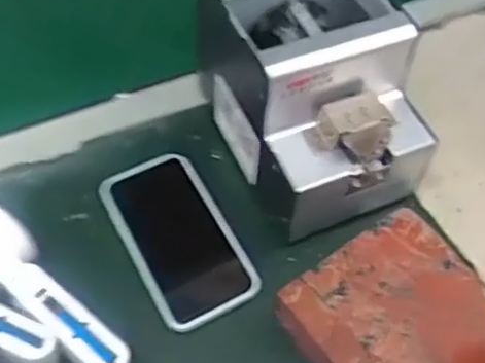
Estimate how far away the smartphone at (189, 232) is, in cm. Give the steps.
Edge pixels: (139, 164), (218, 317)
Actual span across the line of sight ≈ 13.6 cm
Apparent span = sqrt((218 - 139)^2 + (317 - 164)^2) = 172 px
Focal length ≈ 680 px
Depth = focal length * actual span / apparent span = 680 * 13.6 / 172 = 53.8 cm
